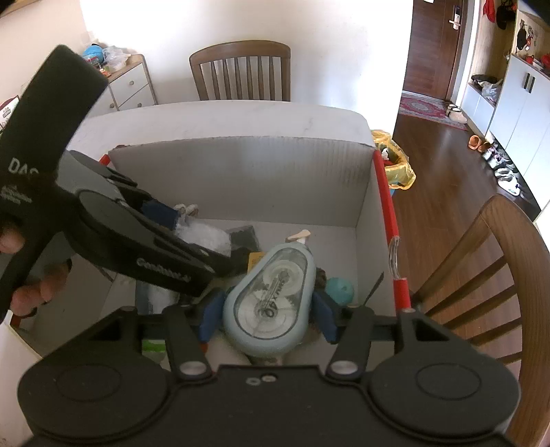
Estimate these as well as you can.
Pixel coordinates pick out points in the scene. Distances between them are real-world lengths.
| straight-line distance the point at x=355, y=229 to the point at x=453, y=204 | 146.4 cm |
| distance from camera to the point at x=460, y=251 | 38.0 cm |
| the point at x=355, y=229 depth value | 27.1 cm |
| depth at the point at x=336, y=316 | 9.9 cm |
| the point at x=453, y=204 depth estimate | 128.1 cm |
